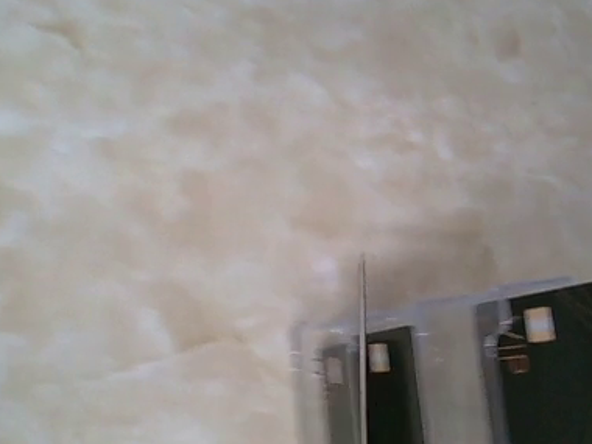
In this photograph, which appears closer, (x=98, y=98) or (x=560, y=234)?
(x=560, y=234)

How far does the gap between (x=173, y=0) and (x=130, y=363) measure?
184mm

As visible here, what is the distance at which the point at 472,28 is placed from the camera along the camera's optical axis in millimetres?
313

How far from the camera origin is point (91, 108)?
32.5cm

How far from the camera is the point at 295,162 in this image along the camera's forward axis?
1.006 ft

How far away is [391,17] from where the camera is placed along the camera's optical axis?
319 millimetres

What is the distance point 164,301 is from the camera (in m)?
0.298

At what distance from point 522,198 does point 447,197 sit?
3.6 cm

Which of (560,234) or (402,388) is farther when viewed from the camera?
(560,234)

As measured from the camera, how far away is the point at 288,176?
0.306 meters

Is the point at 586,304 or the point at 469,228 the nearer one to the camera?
the point at 586,304

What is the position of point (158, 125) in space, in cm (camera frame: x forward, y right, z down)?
(31.9, -6.7, -4.7)

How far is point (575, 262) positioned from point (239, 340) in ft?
0.540

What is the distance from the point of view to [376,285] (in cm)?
28.8

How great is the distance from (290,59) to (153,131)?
7.7 cm

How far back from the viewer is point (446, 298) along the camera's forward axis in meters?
0.283

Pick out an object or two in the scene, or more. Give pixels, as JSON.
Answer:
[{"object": "clear rack", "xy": [457, 376]}]

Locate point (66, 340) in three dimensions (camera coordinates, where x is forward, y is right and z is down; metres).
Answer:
(0.299, -0.109, 0.057)
